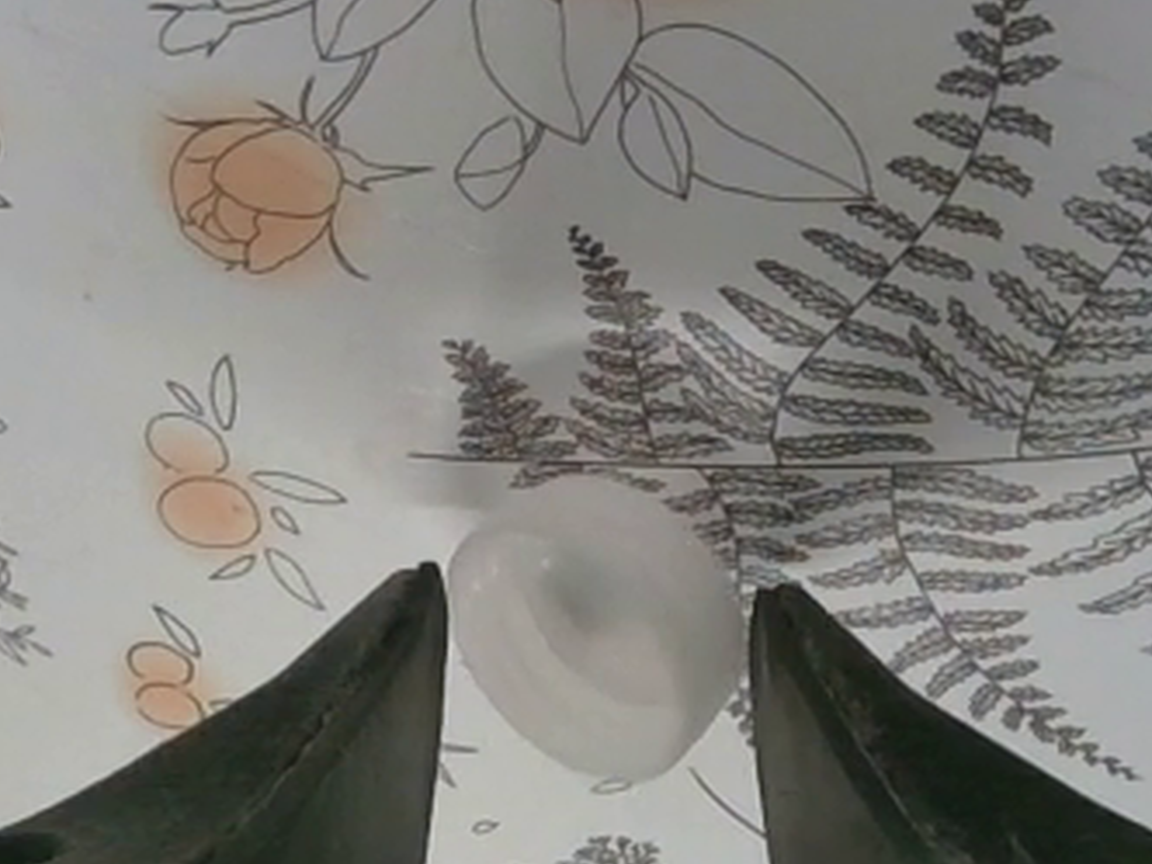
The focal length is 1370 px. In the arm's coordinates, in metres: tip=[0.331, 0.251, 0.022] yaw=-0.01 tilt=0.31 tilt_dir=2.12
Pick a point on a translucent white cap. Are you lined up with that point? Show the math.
Translucent white cap: pixel (591, 608)
Going straight down, the gripper lands at: (601, 579)
Gap right in the picture ~ -0.001 m
Gap up in the picture ~ -0.004 m
Picture right, in the arm's axes = (cos(yaw), sin(yaw)) = (cos(-0.01), sin(-0.01)) = (1.000, -0.010)
Picture up, in the arm's axes = (-sin(yaw), cos(yaw)) = (0.010, 1.000)
Move = gap right * picture right + gap up * picture up = -0.001 * (1.000, -0.010) + (-0.004) * (0.010, 1.000) = (-0.001, -0.004) m
New position = tip + move = (0.331, 0.251) + (-0.001, -0.004) = (0.330, 0.247) m
Distance to move = sqrt((-0.001)**2 + (-0.004)**2) = 0.004 m
Lined up (within 0.02 m)? 0.004 < 0.02, so yes
